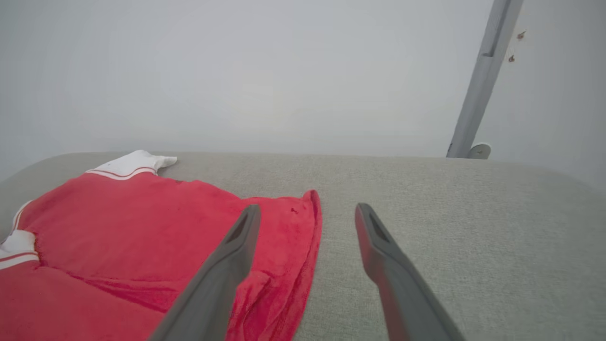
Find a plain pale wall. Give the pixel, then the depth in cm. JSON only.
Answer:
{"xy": [236, 71], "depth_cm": 47.2}

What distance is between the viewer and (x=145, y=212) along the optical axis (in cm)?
29.0

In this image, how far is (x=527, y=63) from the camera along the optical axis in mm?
409

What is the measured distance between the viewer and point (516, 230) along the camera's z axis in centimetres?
23.6

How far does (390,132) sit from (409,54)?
0.158 metres

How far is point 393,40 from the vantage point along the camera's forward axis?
0.397 meters

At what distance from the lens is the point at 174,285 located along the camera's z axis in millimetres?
207

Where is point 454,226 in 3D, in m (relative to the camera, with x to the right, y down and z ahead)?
(0.159, 0.061, 0.244)

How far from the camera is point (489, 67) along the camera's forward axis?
419 mm

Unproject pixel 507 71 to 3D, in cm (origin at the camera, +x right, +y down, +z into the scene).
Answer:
(38.1, -18.1, 42.3)

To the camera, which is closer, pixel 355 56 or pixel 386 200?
pixel 386 200

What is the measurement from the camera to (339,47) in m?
0.417

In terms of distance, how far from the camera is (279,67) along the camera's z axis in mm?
455

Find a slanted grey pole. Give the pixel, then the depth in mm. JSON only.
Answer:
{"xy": [482, 71], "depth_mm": 423}

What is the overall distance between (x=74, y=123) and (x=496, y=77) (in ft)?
3.331

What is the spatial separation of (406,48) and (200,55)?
39.0cm

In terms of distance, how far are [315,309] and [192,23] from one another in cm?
49.4

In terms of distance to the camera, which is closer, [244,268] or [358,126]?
[244,268]

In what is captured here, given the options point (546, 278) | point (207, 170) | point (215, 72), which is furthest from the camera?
point (215, 72)
